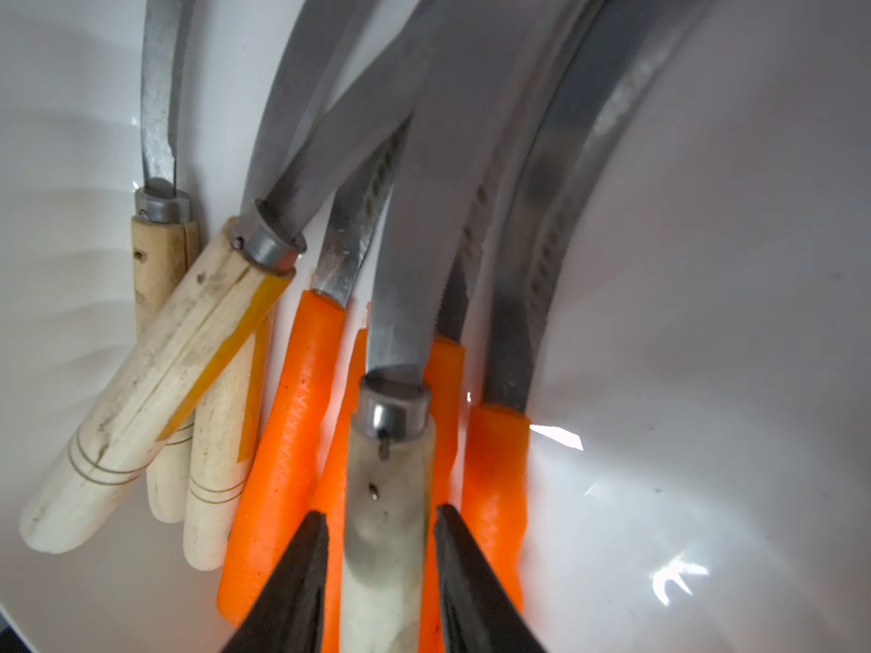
The grey-bladed small sickle @ column 635, row 35: lateral and vertical shift needed to align the TCP, in centimeters?
4.6 centimeters to the right; 10.1 centimeters up
How far across, left or right, is the shallow white plastic tray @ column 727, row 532 from the jaws, in centimeters?
8.3 centimeters to the right
Are my finger tips less than 2 centimeters off from the orange-handled sickle @ column 281, row 482? Answer yes or no.
no
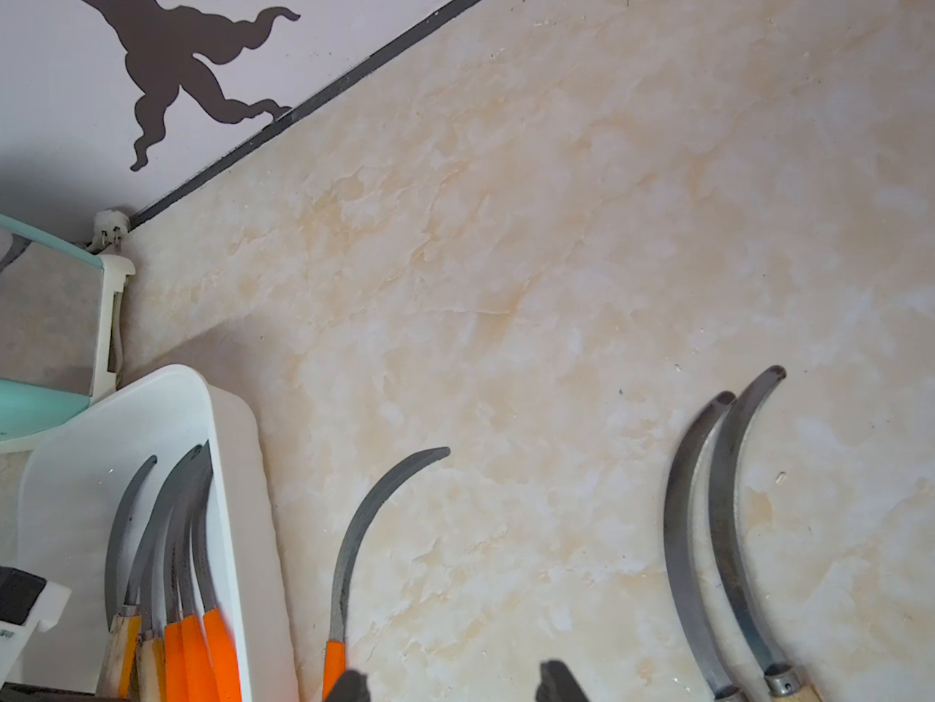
How far across, left or right, is the shallow white plastic tray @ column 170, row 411 from the jaws, in centimeters?
26.2 centimeters to the left
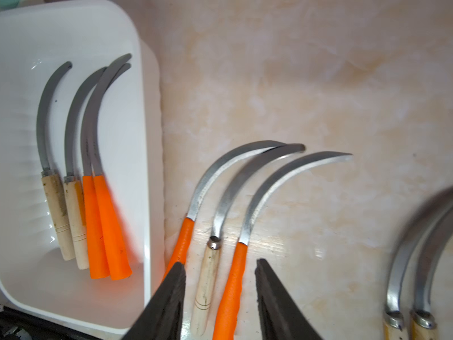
How far across, left or right, is the orange handle @ column 114, row 244 from the jaws, in centimeters?
16.0 centimeters to the left
